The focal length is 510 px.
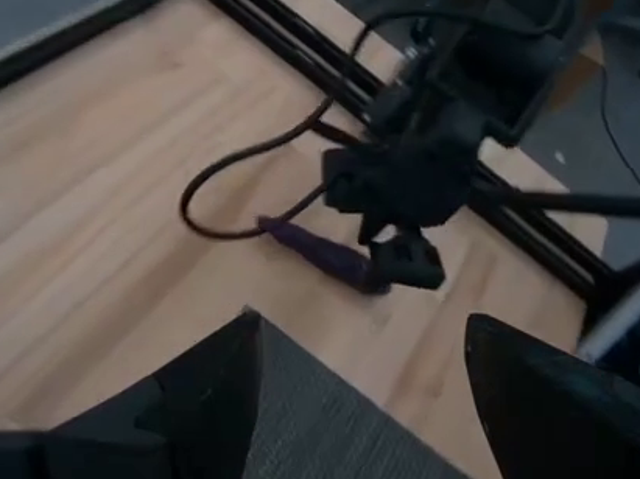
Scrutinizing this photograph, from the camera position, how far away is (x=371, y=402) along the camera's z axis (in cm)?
52.5

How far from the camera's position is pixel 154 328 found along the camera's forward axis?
1.558 ft

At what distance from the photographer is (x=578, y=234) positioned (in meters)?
0.778

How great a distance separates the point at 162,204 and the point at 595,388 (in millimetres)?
515

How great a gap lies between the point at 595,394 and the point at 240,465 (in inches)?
2.30

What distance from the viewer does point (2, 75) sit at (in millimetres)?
527

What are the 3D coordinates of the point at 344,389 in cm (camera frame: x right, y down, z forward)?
(2.6, 15.6, 52.0)

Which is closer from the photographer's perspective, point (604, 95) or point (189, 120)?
point (189, 120)

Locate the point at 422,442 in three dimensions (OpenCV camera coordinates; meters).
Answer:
(0.109, 0.216, 0.527)

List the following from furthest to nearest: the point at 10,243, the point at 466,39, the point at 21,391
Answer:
the point at 10,243 → the point at 21,391 → the point at 466,39

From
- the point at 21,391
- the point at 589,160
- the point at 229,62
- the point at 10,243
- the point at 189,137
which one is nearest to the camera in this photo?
the point at 21,391

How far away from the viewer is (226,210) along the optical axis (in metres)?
0.566

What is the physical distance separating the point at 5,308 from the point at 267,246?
255 mm

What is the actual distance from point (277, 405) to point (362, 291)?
16.7cm

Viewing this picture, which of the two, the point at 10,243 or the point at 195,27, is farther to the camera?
the point at 195,27

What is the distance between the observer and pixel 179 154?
0.576 m

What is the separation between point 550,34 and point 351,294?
33.1cm

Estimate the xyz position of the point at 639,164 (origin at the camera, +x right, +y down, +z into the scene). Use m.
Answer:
(1.667, -0.394, 2.611)

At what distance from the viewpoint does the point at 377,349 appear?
21.97 inches

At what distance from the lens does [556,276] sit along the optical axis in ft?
2.385

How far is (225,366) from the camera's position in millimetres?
77

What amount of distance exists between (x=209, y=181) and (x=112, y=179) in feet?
0.335
